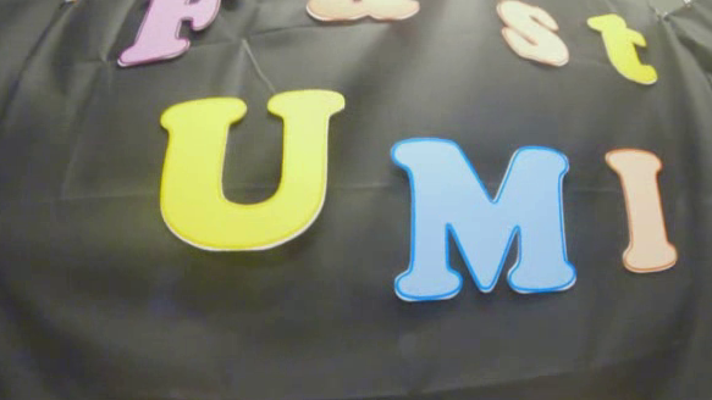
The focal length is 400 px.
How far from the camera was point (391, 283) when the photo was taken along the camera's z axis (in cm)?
63.0

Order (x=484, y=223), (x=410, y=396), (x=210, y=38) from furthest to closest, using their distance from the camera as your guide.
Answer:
(x=210, y=38)
(x=484, y=223)
(x=410, y=396)

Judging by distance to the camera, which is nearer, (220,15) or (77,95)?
(77,95)

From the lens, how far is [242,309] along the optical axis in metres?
0.600

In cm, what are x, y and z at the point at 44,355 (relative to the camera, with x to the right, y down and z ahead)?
(-62.7, 31.4, 53.1)

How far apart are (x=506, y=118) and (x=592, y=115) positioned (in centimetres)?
24.6

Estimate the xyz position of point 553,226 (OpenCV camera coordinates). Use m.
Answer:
(0.375, 0.045, 0.674)

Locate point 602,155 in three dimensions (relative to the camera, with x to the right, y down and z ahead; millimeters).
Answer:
(540, -134, 740)

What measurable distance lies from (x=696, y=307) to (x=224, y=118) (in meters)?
1.158

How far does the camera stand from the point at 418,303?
621 millimetres

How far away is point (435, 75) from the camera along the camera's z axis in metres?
0.773

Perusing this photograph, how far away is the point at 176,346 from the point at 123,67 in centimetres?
70.3

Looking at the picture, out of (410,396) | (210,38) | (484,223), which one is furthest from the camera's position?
(210,38)

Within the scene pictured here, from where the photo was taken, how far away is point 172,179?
66.0cm

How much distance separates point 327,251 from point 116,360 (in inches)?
17.85

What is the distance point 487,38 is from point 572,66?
227mm

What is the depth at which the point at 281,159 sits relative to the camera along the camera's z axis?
69.4 cm

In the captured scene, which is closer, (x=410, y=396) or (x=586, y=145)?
(x=410, y=396)

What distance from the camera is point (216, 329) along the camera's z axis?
586 mm

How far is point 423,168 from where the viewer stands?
695 mm

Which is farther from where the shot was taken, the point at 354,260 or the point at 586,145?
the point at 586,145

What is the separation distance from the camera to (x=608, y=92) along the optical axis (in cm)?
80.5

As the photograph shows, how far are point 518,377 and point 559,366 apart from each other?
0.091m
